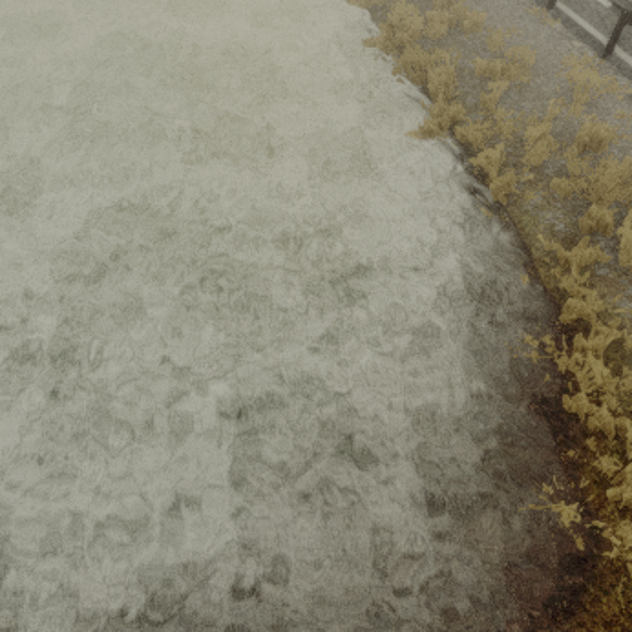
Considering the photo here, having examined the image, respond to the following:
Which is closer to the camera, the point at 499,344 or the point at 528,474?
the point at 528,474

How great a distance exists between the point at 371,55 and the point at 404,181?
379 centimetres

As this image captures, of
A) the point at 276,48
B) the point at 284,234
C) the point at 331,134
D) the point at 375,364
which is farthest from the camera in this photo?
the point at 276,48

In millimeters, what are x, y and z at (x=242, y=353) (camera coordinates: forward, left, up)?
(6825, 870, -404)

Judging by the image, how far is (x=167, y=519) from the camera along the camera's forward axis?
18.4 ft

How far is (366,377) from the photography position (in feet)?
21.9

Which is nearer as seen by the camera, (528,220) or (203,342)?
(203,342)

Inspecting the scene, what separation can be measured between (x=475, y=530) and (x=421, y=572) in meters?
0.66

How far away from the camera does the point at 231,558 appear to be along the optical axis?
542cm

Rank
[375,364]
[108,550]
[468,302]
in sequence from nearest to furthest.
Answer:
[108,550] < [375,364] < [468,302]

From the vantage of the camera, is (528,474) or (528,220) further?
(528,220)

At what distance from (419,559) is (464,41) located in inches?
374

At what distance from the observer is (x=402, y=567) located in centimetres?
544

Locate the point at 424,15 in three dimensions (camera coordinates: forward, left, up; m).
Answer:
(11.58, -2.22, 6.20)

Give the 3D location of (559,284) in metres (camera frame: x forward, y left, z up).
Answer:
(7.03, -2.89, 0.41)

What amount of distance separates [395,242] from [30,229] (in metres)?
5.06

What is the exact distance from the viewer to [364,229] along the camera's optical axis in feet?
27.0

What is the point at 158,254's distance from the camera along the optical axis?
7754mm

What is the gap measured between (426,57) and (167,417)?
7367mm

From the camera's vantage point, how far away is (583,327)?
23.2 ft

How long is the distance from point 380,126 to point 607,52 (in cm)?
469

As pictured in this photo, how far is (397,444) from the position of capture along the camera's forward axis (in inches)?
243

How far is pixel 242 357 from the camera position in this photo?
6.79 meters
